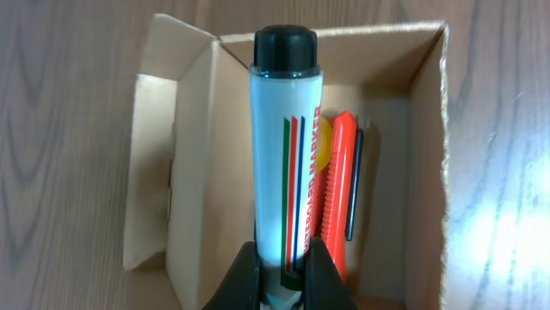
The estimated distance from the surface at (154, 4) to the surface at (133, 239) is 262 mm.
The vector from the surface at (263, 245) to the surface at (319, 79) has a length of 45 mm.
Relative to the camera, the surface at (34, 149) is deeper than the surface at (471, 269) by 128 mm.
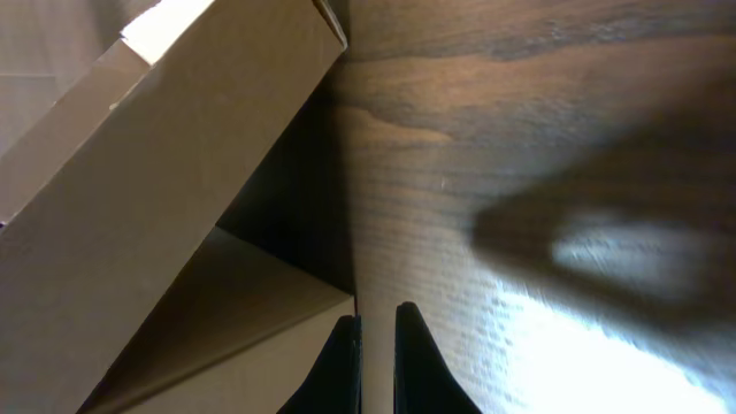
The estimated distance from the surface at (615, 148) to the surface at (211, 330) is 129 mm.
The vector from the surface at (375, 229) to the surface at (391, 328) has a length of 39 mm.
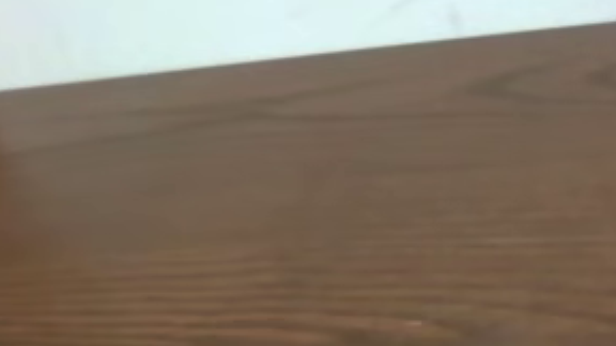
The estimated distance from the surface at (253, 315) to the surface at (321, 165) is 139 mm.
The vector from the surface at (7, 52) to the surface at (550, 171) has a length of 536 mm.
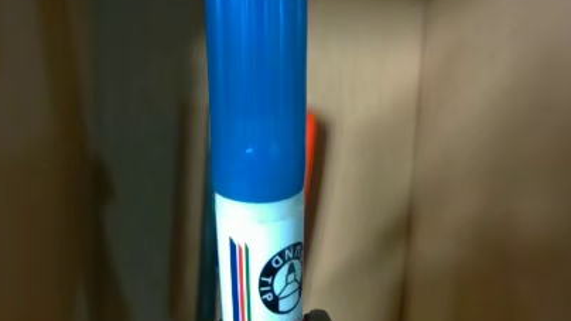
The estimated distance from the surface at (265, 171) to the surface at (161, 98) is 127 mm.
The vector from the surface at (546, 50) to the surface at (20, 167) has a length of 140 mm.
